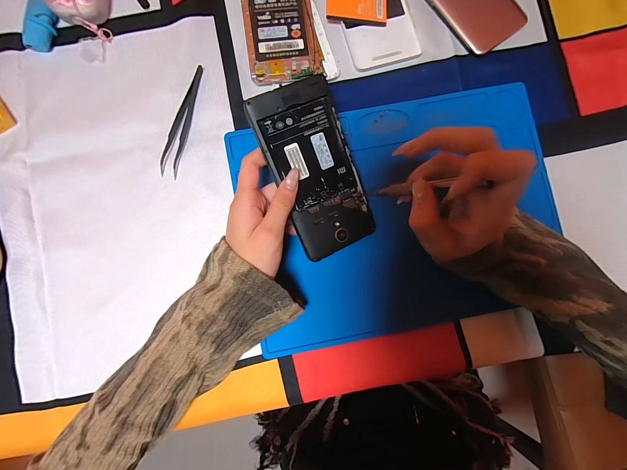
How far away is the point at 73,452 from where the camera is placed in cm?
20.4

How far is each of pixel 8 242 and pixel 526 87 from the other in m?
0.551

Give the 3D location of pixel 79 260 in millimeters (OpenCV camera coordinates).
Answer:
(-228, 24, 264)

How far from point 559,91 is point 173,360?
0.457m

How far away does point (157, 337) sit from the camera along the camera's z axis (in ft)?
0.715

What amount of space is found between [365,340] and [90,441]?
0.774 feet

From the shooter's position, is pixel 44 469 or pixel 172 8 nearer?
pixel 44 469

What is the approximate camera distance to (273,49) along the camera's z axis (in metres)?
0.277

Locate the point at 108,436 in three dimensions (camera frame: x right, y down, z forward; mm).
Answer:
(-156, 152, 205)

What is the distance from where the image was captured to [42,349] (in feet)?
0.858

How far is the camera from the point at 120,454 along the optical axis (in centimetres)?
21.3

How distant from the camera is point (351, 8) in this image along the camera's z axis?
28.4cm

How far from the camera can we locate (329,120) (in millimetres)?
237

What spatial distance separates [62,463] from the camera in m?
0.203

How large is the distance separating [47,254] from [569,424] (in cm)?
93.5

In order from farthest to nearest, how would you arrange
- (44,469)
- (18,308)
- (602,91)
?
(602,91) > (18,308) > (44,469)

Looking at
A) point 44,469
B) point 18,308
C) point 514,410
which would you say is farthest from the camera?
point 514,410

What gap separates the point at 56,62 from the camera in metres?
0.279

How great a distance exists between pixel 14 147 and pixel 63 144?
0.049 metres

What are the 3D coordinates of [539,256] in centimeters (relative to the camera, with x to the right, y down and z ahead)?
(18.7, 1.8, 22.4)

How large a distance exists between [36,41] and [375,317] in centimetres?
43.6

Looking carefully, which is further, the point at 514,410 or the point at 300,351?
the point at 514,410
